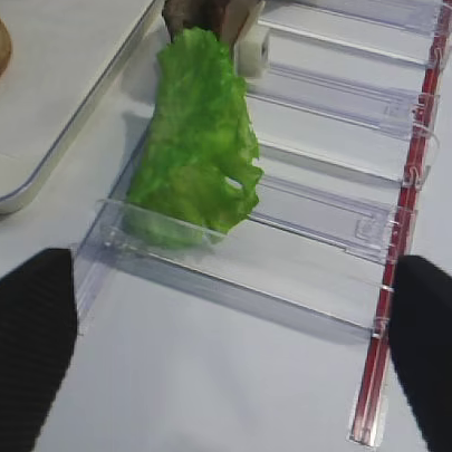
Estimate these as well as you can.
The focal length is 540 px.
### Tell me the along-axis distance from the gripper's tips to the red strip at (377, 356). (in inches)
5.3 in

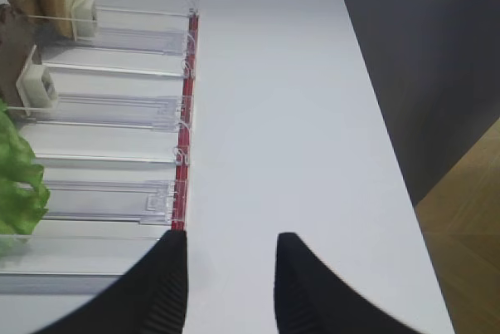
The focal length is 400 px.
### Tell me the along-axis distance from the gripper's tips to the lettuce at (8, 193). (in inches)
5.4 in

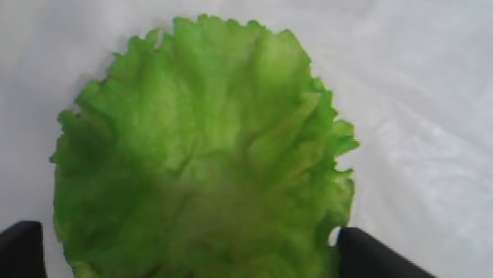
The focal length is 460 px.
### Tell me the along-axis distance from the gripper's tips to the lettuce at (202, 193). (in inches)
1.6 in

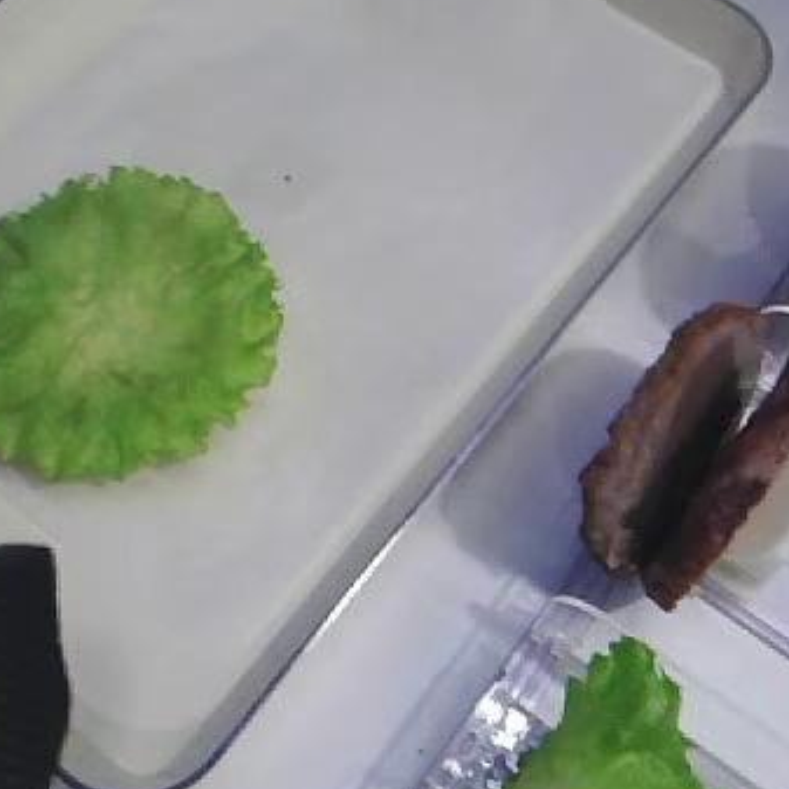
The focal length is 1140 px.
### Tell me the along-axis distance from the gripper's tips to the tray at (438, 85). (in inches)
14.3 in

